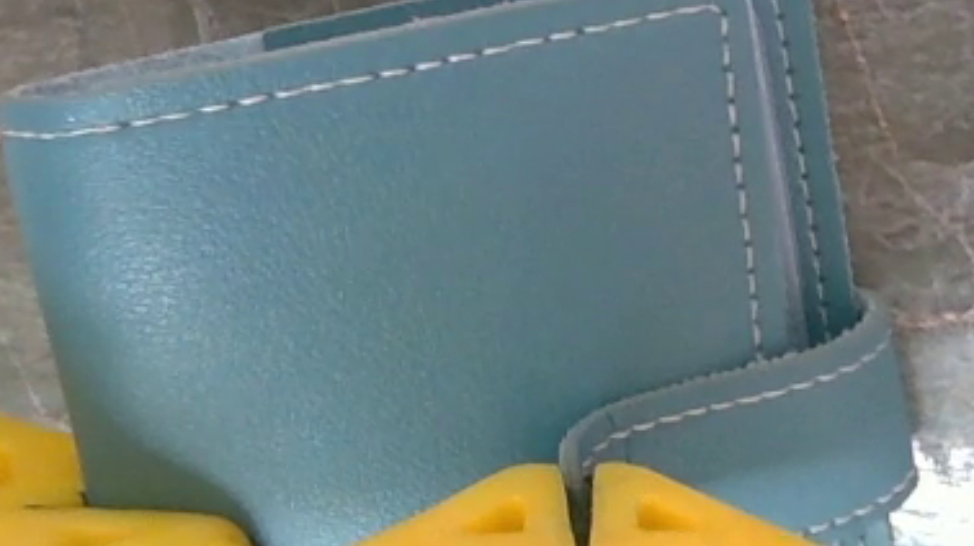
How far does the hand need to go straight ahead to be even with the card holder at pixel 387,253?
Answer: 1.1 centimeters
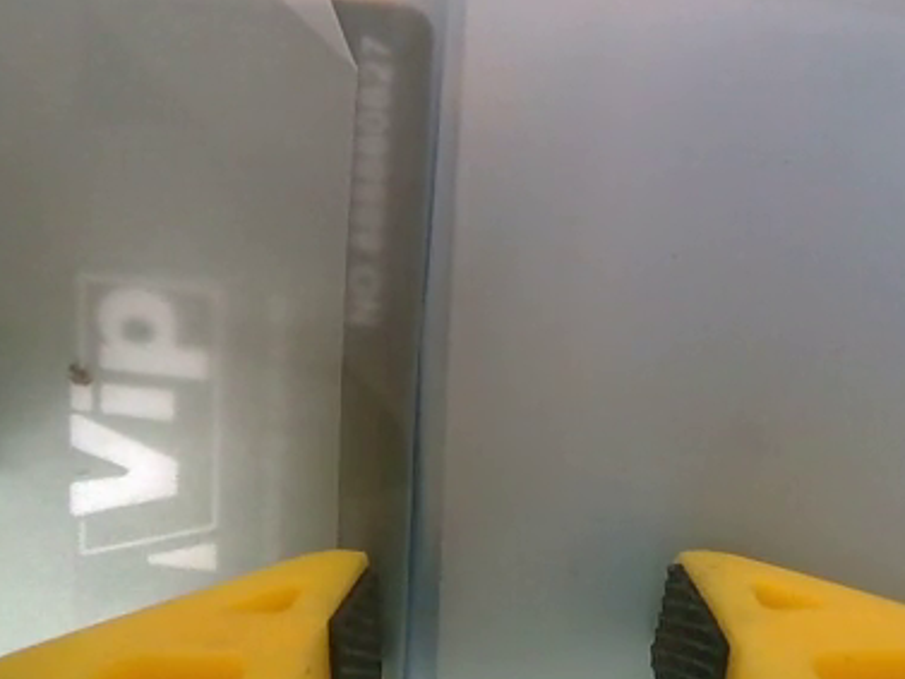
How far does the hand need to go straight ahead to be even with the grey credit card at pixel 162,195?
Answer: 1.5 centimeters
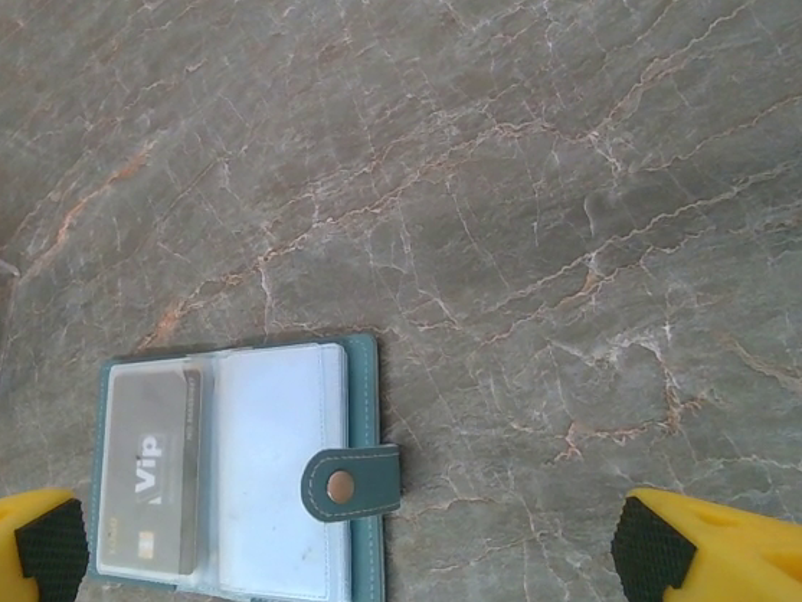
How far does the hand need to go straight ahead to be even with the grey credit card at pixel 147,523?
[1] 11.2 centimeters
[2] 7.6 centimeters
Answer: 1
